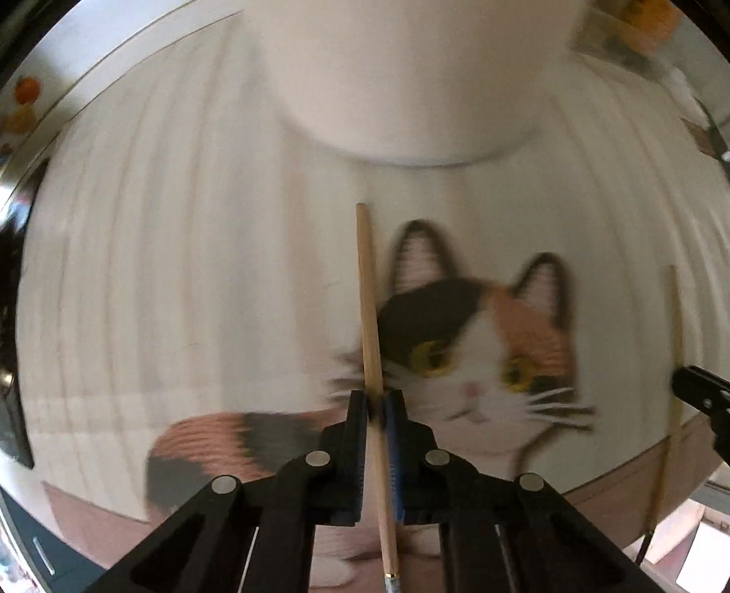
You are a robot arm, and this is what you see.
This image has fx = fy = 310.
Q1. Range to the cat-print placemat located at 475,350, in centimetres? No need to be exact. Leave out the unit.
A1. 12

Q2. If I drew a straight line from the cat-print placemat located at 475,350 to point 532,357, how long would it be, in centimetres? No need to be exact. Leave out the unit.
A2. 3

Q3. So how far is point 153,500 from the wooden chopstick located at 369,301, in centimetres? No need to be exact. Leave out the unit.
A3. 17

Q4. How far is the wooden chopstick located at 369,301 from me, looking through this camera, in centimetres? No need to be exact. Leave out the unit.
A4. 12

Q5. How far off is point 329,339 from whoever took this picture, in centimetres? No need to be exact. Leave out the unit.
A5. 12

Q6. How far does the camera sit from point 193,167, in centimetres? No need to be exact. Leave out the unit.
A6. 15

Q7. Seen from the camera, which is farther off, point 340,309 or point 466,482?
A7. point 340,309

